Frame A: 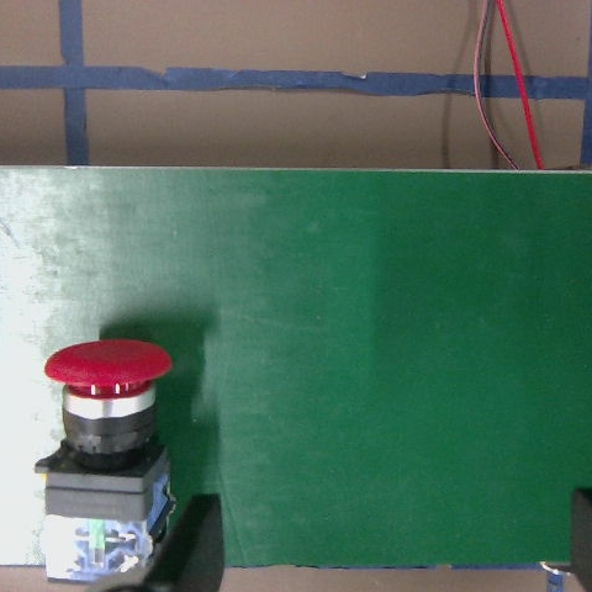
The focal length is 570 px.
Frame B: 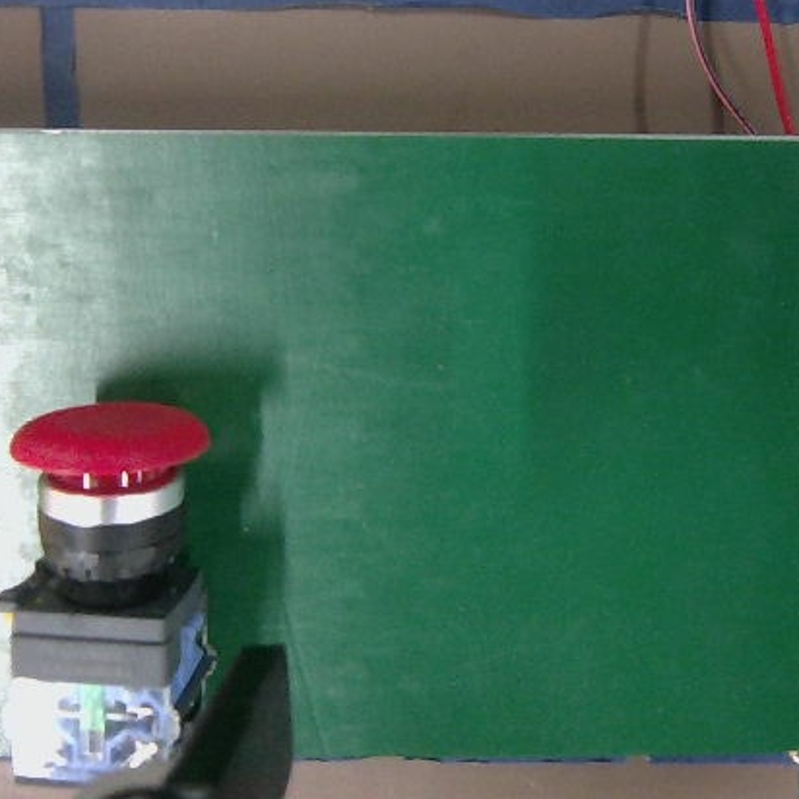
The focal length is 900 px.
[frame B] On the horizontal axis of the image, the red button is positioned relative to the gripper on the left.
